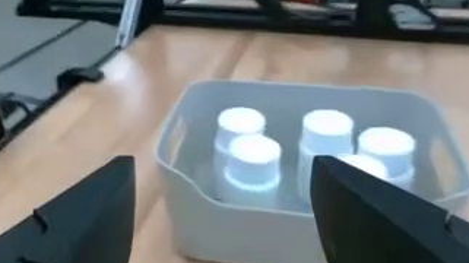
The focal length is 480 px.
Is the white cap at pixel (x=253, y=164)'s width under 2cm? Answer yes or no.
=> no
I want to know how far the white cap at pixel (x=253, y=164) is from the camera. (Unit: centimetres)
=> roughly 31cm
